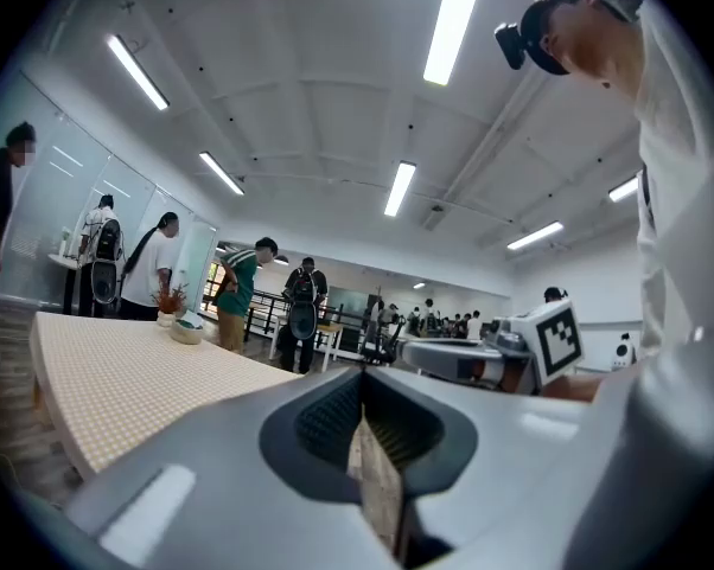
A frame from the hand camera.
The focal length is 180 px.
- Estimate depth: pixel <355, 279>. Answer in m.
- 5.2 m
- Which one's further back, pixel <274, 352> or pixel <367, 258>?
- Pixel <367, 258>
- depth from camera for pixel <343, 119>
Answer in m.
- 2.1 m
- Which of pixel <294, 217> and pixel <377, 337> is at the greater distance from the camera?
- Pixel <294, 217>
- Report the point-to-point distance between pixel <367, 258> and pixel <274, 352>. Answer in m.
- 2.8 m
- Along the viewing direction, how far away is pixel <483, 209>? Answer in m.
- 3.0 m
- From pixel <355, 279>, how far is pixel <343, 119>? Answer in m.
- 3.9 m
